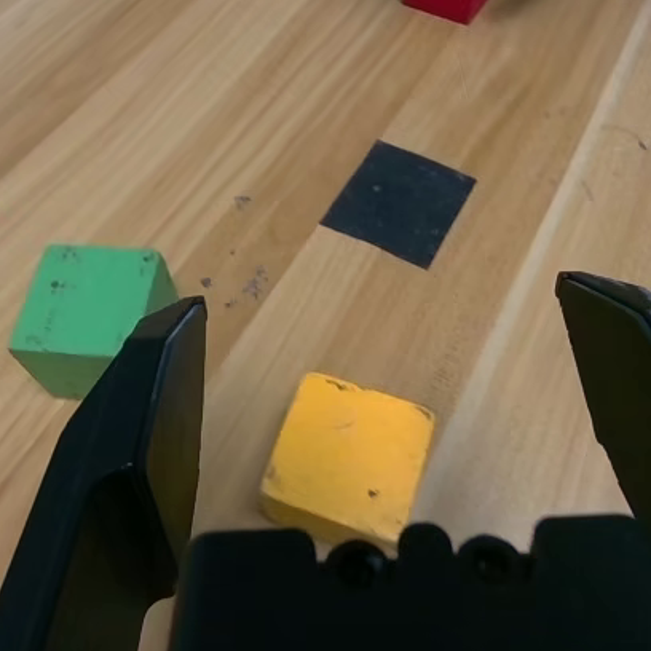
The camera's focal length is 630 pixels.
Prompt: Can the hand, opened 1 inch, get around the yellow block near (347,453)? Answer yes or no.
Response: no

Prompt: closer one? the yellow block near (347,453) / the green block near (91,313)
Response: the yellow block

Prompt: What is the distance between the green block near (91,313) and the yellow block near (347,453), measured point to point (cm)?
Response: 9.0 centimeters

